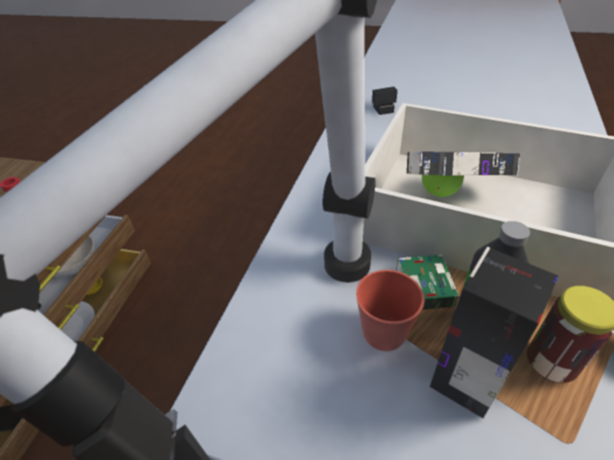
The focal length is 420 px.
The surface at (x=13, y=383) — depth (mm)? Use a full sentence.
In camera coordinates, the surface at (x=13, y=383) has a depth of 239 mm.
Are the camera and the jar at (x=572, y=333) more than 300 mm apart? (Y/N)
Y
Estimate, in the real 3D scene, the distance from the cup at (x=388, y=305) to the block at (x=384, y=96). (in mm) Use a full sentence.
The actual distance between the cup at (x=388, y=305) and the block at (x=384, y=96) is close to 629 mm.
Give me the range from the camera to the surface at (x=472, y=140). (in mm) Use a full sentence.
The camera sees the surface at (x=472, y=140) at a depth of 845 mm.
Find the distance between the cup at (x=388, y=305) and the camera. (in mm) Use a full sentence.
The distance from the camera to the cup at (x=388, y=305) comes out to 616 mm.
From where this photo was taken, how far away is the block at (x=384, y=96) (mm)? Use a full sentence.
The block at (x=384, y=96) is at a depth of 1053 mm.
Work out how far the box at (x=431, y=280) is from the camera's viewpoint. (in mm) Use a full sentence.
The estimated depth of the box at (x=431, y=280) from the camera is 642 mm.
